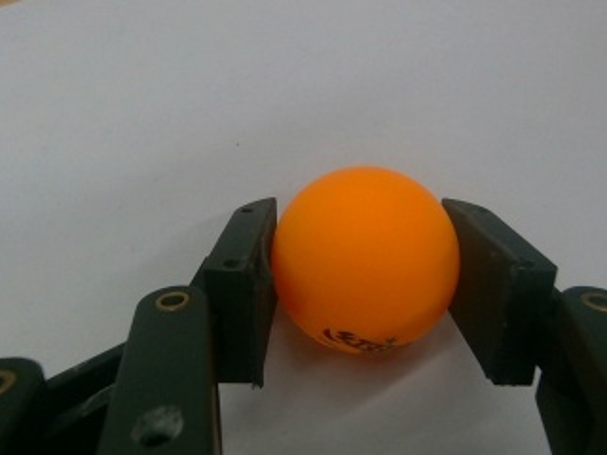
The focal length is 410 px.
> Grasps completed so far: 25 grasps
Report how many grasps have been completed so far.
25 grasps have been completed so far.
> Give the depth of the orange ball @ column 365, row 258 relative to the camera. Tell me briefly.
Close to 0.070 metres.
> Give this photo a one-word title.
Grasp
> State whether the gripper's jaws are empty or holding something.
The jaws are holding something between them.
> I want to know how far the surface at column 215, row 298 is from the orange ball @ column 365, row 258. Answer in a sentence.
I'd say 0.027 metres.
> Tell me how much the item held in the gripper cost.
I can't tell its price from the photo.
